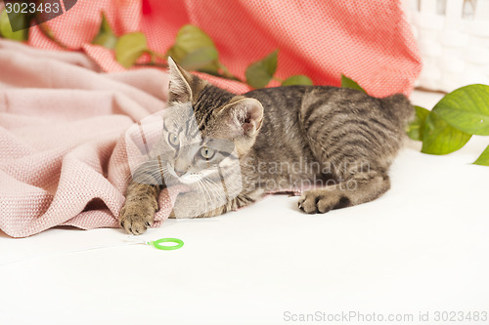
Do you know how wide the tabby kitten @ (279, 146) is? [cm]
=> 11.3 cm
What is the real-world size of the green plastic ring toy @ (166, 241) at its longest? [cm]
=> 2.6 cm
Pick the nearer of the green leaf @ (189, 42) and the green plastic ring toy @ (166, 241).
=> the green plastic ring toy
